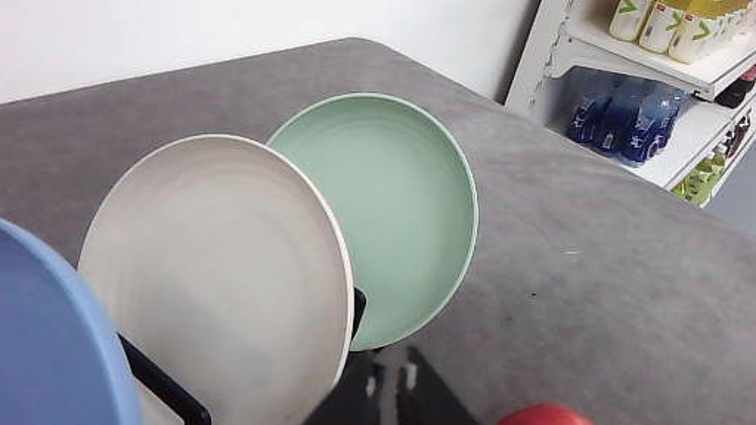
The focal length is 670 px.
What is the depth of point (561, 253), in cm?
74.1
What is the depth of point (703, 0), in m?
1.557
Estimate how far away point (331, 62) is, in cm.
105.9
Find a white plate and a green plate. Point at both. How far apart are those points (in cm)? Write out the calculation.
White plate: pixel (214, 260), depth ≈ 43.7 cm
Green plate: pixel (392, 173), depth ≈ 54.9 cm
Gap across the image ≈ 13.2 cm
Depth gap = 54.9 − 43.7 = 11.2 cm
Distance = √(gap across the image² + depth gap²) = √(13.2² + 11.2²) = 17.3 cm
